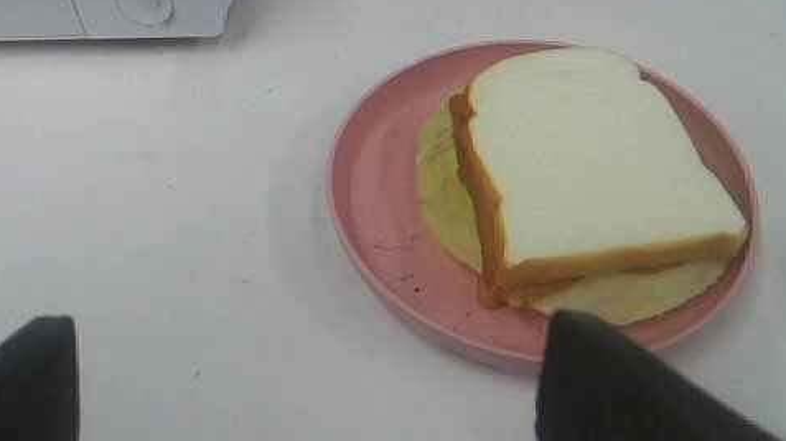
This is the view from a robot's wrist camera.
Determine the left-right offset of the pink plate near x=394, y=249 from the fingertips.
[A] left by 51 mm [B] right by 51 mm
B

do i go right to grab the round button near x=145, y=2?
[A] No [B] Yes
A

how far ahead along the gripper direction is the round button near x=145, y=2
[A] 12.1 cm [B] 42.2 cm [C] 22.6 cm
B

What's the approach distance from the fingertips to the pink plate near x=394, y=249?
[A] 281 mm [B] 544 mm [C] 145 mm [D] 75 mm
A

